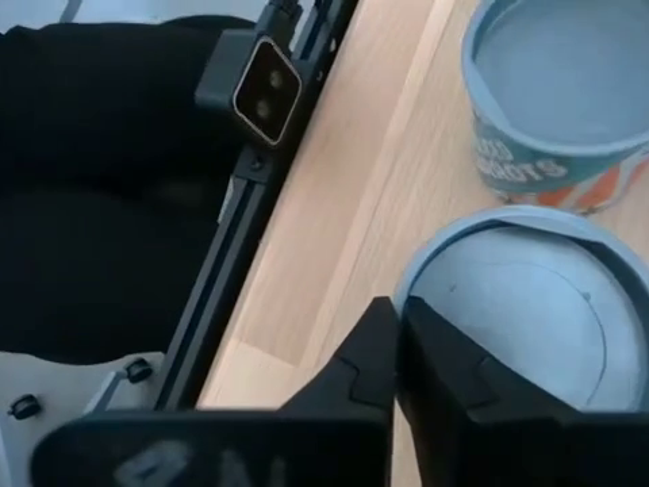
Query: Point column 307, row 349 or point column 211, row 160, farther from camera?
Result: Point column 211, row 160
Query: Point column 277, row 176 is how far from the camera? A rough figure will do. Spell it out.
Result: Twenty-six centimetres
Query: Depth of point column 532, row 227 from the viewer? A rough figure will do. Spell it out.
Result: Eleven centimetres
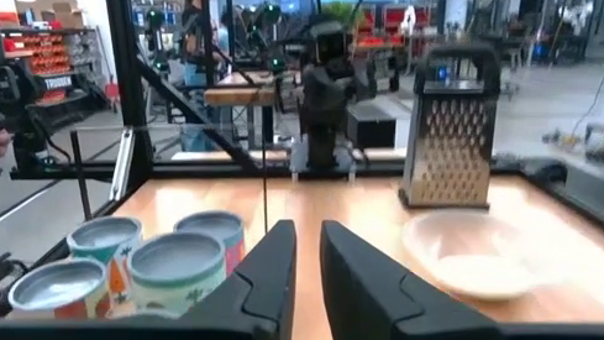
Query: Point column 287, row 288 or point column 127, row 181, farther from camera?
Result: Point column 127, row 181
Query: Point column 563, row 113 is how far from the camera? A rough figure will do. Spell it out.
Result: Four hundred eighty centimetres
Query: Depth of point column 33, row 95 from the viewer? A rough figure will do. Spell it out.
Result: Seventy-four centimetres
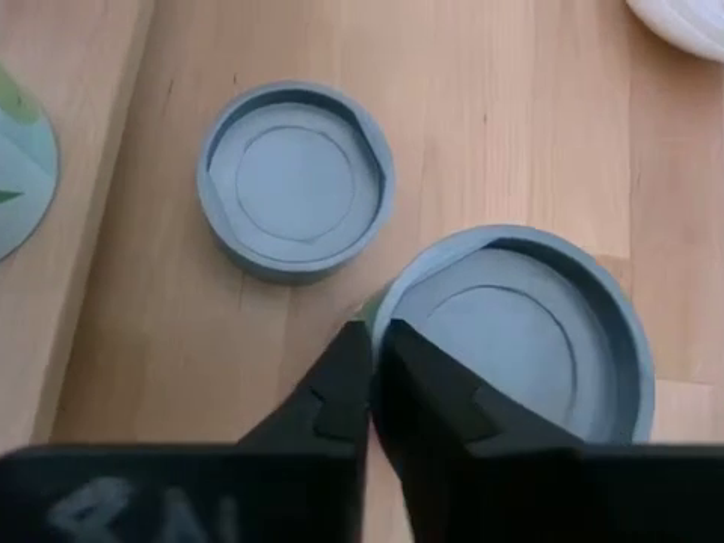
Query: Point column 225, row 334 or point column 465, row 361, farther from camera?
Result: Point column 225, row 334
Query: Point column 477, row 408 is how far from the camera? A rough figure will do. Spell it out.
Result: Seven centimetres
Query: Depth of point column 702, row 101 from the viewer? A rough figure will do. Spell it out.
Result: Twenty-four centimetres
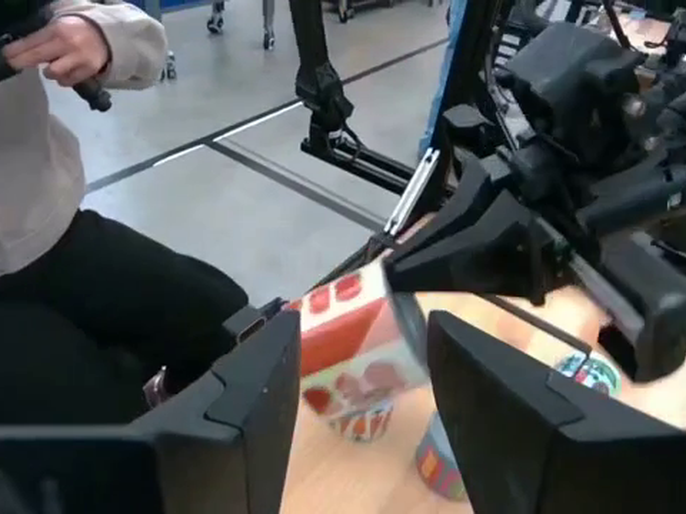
Query: Point column 6, row 384 or point column 419, row 331, farther from camera?
Result: Point column 6, row 384
Query: Point column 187, row 183 is how far from the camera? A rough figure will do. Spell it out.
Result: Two hundred thirty-one centimetres
Query: Depth of point column 358, row 479 from the viewer? A rough figure will do. Spell it out.
Result: Thirty-nine centimetres
